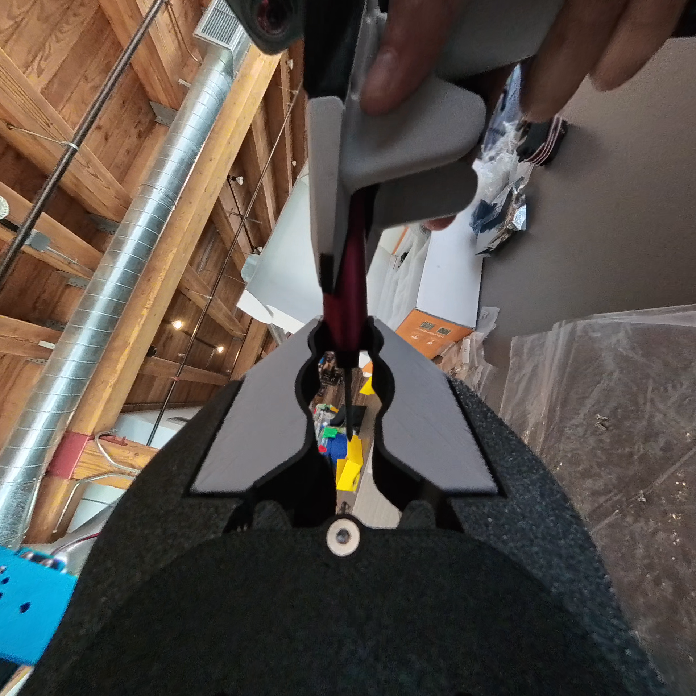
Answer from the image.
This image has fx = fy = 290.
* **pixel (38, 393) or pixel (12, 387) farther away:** pixel (12, 387)
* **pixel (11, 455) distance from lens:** 1.87 m
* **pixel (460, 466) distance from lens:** 0.07 m
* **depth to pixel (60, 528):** 2.33 m
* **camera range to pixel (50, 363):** 1.99 m
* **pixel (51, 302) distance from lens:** 2.38 m
